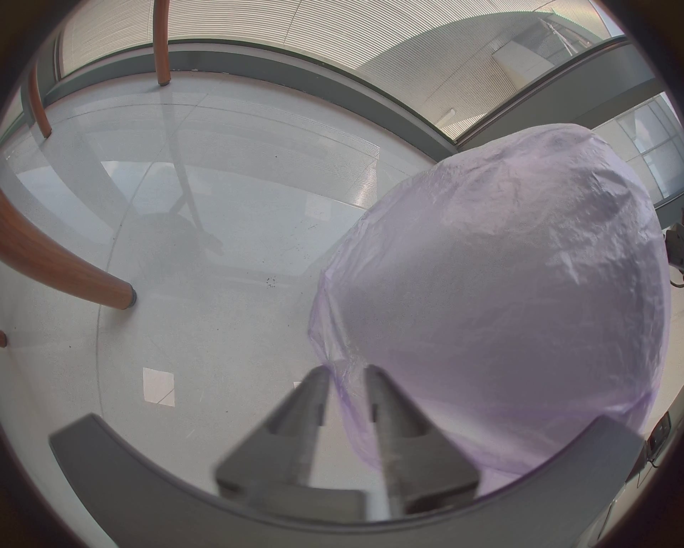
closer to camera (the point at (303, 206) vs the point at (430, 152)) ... The point at (303, 206).
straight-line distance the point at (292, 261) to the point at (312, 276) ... 3.0 cm.
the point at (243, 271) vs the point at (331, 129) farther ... The point at (331, 129).
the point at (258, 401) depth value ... 16.1 cm.
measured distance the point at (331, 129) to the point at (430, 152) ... 30.6 cm.
